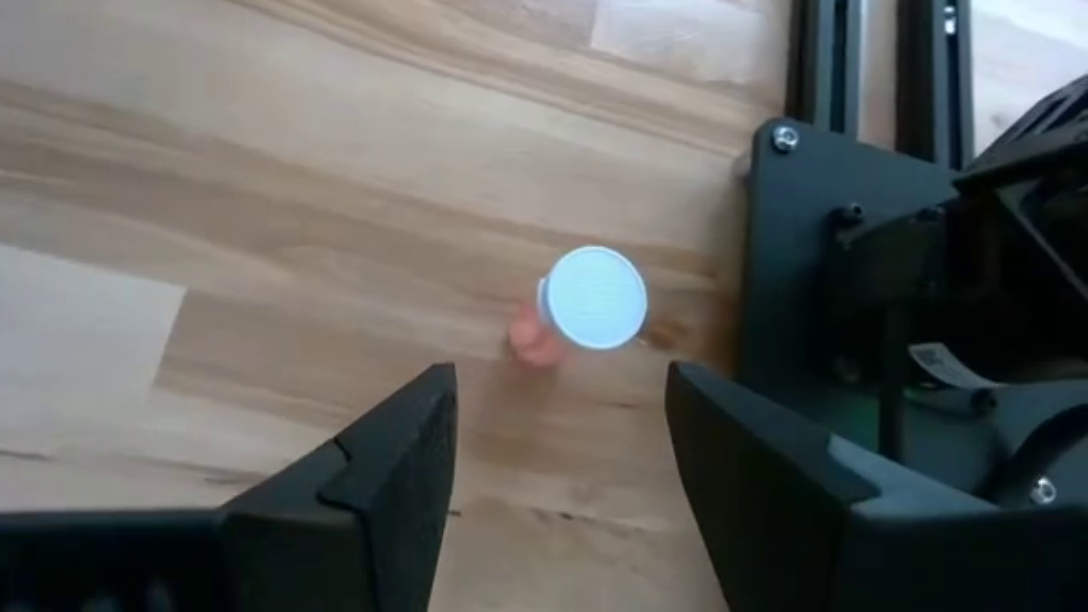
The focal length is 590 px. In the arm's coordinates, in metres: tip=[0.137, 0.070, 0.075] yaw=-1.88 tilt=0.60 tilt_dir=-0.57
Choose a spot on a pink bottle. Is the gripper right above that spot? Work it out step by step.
Pink bottle: pixel (583, 313)
Where the gripper would land: (497, 398)
Offset right in the image ≈ 0.013 m
Offset up in the image ≈ 0.020 m
Image right, in the arm's axes = (cos(yaw), sin(yaw)) = (cos(-1.88), sin(-1.88)) = (-0.304, -0.953)
Image up, in the arm's axes = (-sin(yaw), cos(yaw)) = (0.953, -0.304)
Move = offset right × image right + offset up × image up = 0.013 × (-0.304, -0.953) + 0.020 × (0.953, -0.304) = (0.015, -0.018) m
Target = tip + move = (0.137, 0.070) + (0.015, -0.018) = (0.152, 0.052) m
Distance to move = √(0.015² + (-0.018)²) = 0.023 m
Lined up (within 0.02 m)? 0.023 ≥ 0.02, so no
